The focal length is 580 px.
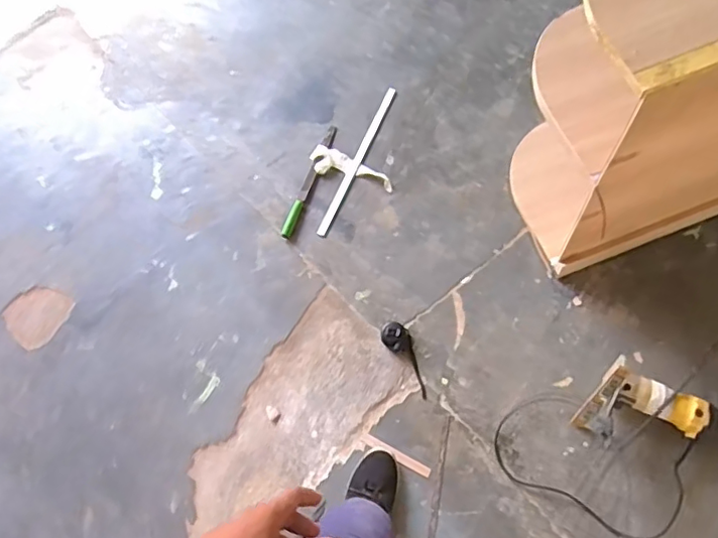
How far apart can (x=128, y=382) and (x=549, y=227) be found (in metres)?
1.122

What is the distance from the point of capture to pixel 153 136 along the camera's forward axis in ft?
5.916

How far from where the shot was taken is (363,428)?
4.385ft

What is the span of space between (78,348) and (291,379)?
23.27 inches

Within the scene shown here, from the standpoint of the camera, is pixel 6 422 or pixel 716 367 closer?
pixel 716 367

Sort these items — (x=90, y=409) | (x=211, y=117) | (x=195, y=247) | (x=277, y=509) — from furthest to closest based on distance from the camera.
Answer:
1. (x=211, y=117)
2. (x=195, y=247)
3. (x=90, y=409)
4. (x=277, y=509)

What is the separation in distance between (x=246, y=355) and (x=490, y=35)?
117.2cm

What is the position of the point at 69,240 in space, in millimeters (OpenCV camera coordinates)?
(-842, -83, 1679)

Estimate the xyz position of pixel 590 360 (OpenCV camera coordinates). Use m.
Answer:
(0.537, 0.212, 1.341)

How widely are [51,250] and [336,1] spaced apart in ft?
3.911

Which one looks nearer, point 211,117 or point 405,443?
point 405,443

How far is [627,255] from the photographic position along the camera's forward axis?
4.663 feet

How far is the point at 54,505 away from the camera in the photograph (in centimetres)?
132.2

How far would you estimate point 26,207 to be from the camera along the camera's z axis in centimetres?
173.7

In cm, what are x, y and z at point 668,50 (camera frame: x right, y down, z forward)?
(42.4, -29.9, 79.2)

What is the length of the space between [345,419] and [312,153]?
0.763 metres

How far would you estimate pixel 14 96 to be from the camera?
202.3 cm

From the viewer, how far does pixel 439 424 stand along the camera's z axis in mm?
1307

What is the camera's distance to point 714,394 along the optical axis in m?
1.255

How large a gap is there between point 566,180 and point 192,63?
4.048 feet

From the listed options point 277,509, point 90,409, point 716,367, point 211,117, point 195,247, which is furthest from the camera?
point 211,117

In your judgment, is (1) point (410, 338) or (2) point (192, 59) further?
(2) point (192, 59)

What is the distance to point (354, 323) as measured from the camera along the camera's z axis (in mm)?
1444
